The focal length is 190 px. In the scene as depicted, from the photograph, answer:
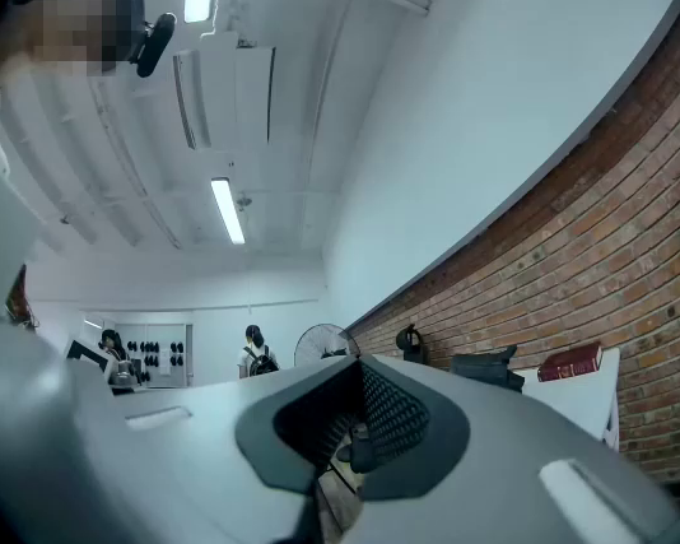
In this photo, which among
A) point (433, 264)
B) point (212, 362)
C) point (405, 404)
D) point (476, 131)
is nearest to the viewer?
point (405, 404)

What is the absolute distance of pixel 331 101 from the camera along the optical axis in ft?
4.68

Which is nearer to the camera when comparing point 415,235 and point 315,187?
point 415,235

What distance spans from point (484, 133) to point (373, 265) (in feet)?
4.22

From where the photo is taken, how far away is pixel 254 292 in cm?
327.6

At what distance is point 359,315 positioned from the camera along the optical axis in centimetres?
214.2

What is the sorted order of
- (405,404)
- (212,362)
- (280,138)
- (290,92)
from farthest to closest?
(212,362) → (280,138) → (290,92) → (405,404)

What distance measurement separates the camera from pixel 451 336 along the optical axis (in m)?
1.03

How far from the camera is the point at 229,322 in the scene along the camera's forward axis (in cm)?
300.3

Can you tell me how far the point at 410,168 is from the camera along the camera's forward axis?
41.49 inches

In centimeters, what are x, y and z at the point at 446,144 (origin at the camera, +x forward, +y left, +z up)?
(75.2, -51.8, 63.9)

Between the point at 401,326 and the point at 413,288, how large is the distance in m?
0.40

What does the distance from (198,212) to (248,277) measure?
137.2cm

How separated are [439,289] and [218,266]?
3.60 m

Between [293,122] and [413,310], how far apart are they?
6.797 feet

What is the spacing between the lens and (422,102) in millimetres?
839

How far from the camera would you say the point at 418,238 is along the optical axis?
3.525 ft

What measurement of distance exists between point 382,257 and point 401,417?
1.49 metres

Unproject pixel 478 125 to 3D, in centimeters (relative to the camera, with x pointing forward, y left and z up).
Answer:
(56.0, -57.4, 62.8)

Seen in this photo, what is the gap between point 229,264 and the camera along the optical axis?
11.007 feet

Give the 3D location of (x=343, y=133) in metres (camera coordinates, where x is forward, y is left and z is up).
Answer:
(1.744, -0.001, 1.457)

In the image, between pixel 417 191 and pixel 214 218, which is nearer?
pixel 417 191

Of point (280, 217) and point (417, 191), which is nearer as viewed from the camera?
point (417, 191)
